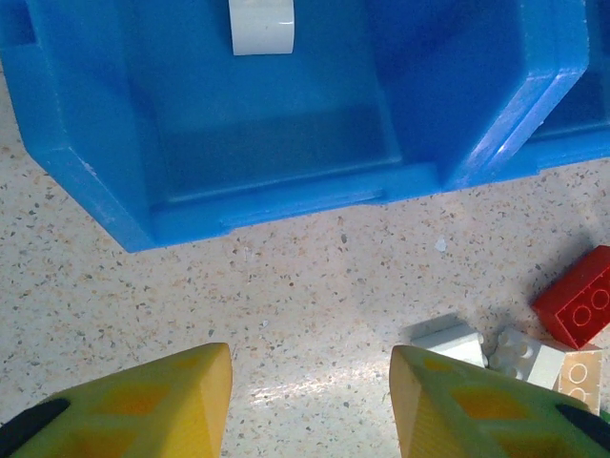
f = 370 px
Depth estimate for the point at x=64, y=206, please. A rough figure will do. Around 8 in.
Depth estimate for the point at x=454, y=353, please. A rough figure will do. Around 9 in.
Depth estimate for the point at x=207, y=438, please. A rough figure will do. Around 3 in.
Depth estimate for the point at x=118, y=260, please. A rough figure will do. Around 8 in.
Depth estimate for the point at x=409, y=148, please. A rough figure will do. Around 8 in.
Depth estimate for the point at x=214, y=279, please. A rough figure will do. Around 8 in.
